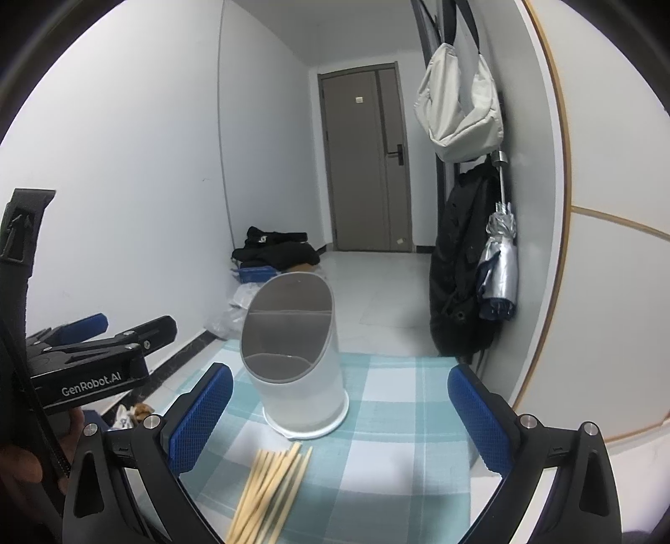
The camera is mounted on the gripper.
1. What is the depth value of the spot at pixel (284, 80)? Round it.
1.7 m
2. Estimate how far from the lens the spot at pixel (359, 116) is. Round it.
2.2 m
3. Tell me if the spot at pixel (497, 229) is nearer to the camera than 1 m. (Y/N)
Y
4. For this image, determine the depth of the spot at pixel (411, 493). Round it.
0.2 m
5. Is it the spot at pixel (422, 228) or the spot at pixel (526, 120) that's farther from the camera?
the spot at pixel (422, 228)
